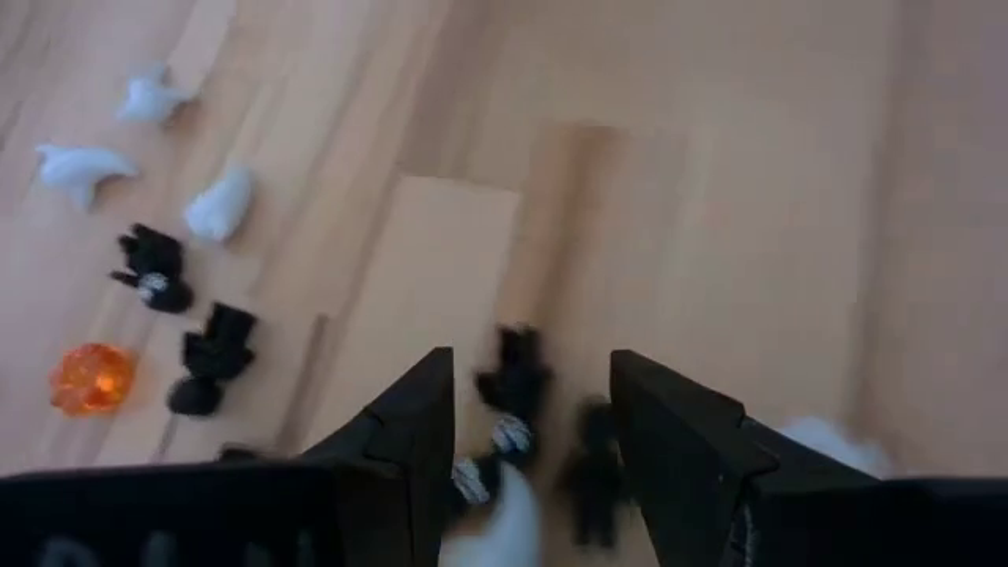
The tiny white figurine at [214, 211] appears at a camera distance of 16.4cm.
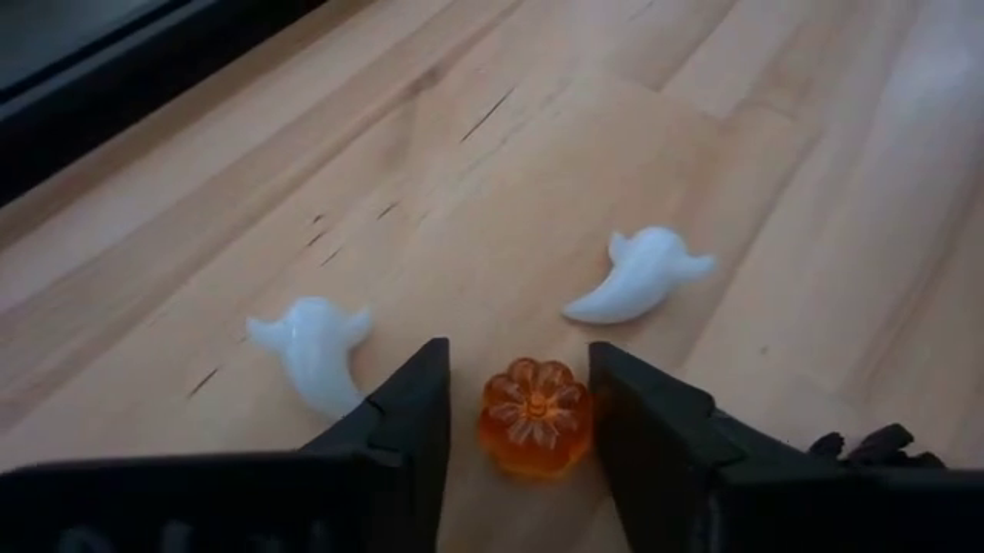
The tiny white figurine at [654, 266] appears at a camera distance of 10.9cm.
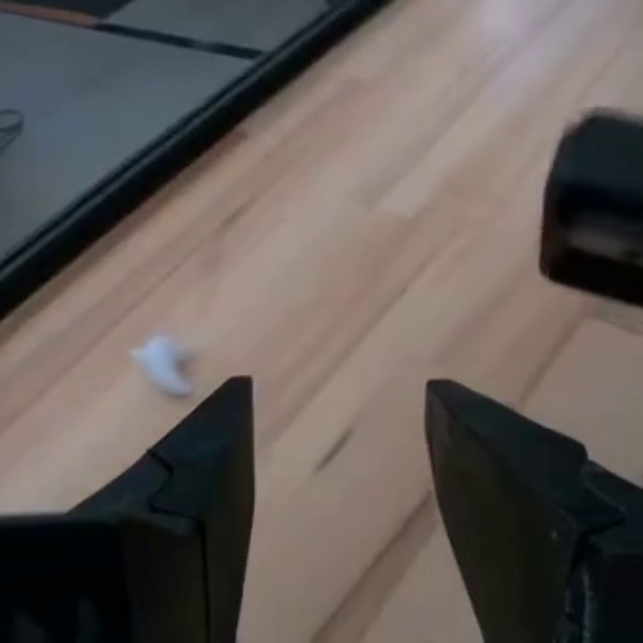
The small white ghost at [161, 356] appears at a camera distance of 28.1cm.
